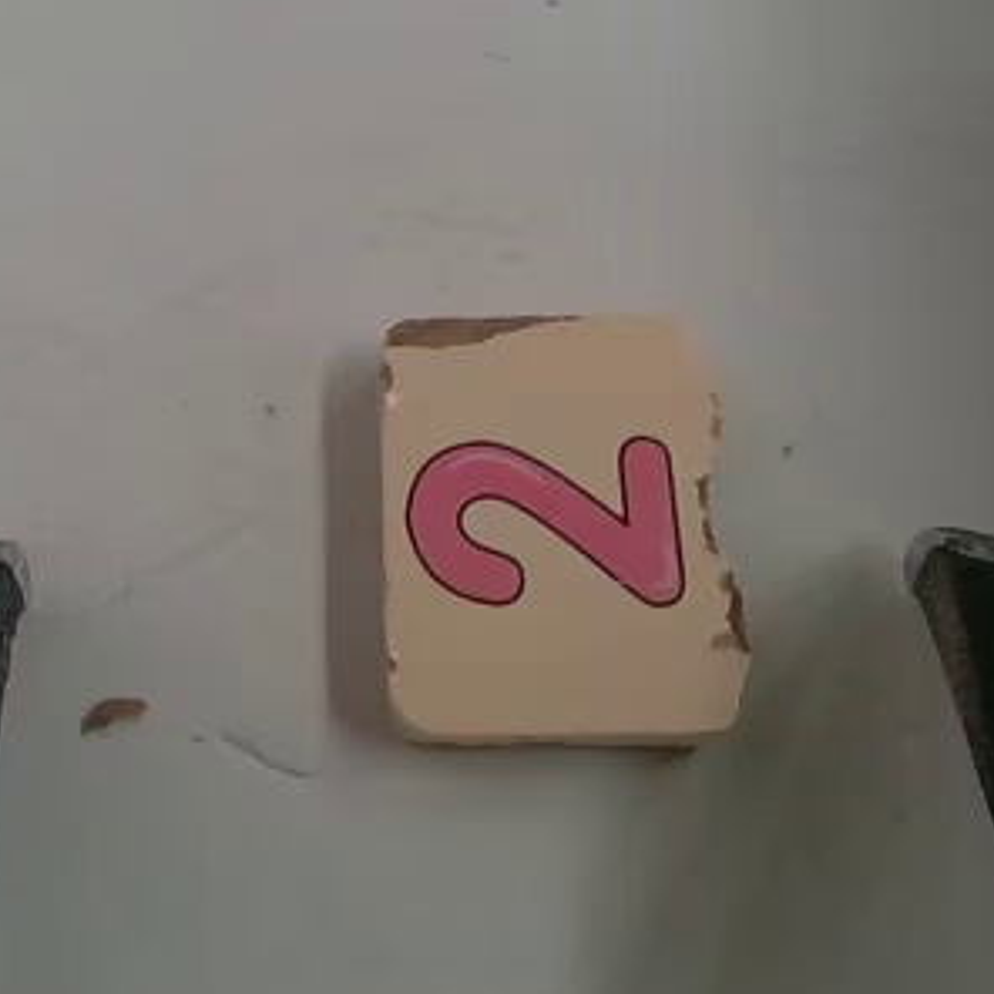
Edge to edge, the tile located at (562,589) spans 2.5 centimeters.
The image puts the tile located at (562,589) at a depth of 9.9 centimeters.
